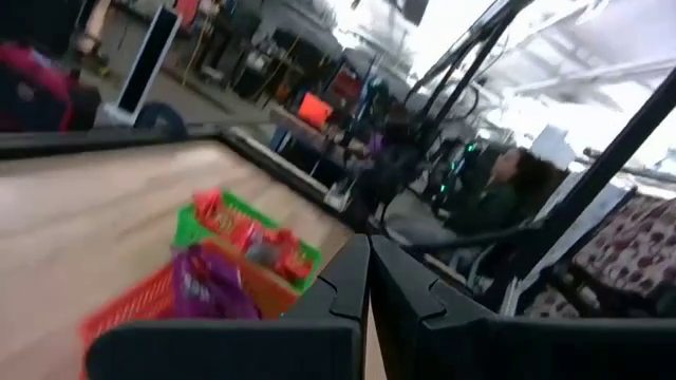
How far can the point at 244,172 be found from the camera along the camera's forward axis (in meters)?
0.70

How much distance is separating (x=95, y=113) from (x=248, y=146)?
5.173 ft

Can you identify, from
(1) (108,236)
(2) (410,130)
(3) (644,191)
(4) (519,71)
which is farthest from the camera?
(4) (519,71)

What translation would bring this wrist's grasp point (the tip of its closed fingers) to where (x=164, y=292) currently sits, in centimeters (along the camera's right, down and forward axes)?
(-13.7, 5.3, 13.5)

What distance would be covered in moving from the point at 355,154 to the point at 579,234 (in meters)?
3.54

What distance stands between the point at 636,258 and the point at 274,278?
120.51 inches

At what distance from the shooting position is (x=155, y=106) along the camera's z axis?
62.9cm

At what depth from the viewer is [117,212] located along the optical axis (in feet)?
1.22

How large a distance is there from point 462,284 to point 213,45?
204.07 inches

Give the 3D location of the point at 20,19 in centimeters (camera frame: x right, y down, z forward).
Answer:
(-190.7, -103.6, 202.9)

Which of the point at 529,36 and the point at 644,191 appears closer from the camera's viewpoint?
the point at 644,191

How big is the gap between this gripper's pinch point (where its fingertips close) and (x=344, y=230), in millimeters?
633

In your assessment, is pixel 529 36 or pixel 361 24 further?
pixel 361 24

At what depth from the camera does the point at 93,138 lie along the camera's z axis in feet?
1.47

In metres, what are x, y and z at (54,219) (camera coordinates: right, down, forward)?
(-0.266, 0.024, 0.315)

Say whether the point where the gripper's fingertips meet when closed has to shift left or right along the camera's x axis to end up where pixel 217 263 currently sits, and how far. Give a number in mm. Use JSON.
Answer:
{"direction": "left", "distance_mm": 115}

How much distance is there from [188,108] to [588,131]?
171.26 inches

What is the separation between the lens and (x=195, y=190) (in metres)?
0.52

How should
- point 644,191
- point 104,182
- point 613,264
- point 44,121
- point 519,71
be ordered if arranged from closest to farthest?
point 104,182 < point 44,121 < point 613,264 < point 644,191 < point 519,71

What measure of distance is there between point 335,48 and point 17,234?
4.79 m

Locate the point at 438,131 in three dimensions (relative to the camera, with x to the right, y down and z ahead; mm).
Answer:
(182, -114, 631)

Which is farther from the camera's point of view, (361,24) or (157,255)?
(361,24)

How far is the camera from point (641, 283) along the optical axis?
2.25 meters

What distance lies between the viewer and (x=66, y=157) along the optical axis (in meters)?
0.40

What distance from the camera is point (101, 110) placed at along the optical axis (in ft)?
8.64

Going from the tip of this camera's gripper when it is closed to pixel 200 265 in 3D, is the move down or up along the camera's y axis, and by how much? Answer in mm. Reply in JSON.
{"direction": "down", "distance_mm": 40}

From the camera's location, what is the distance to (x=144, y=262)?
33.4cm
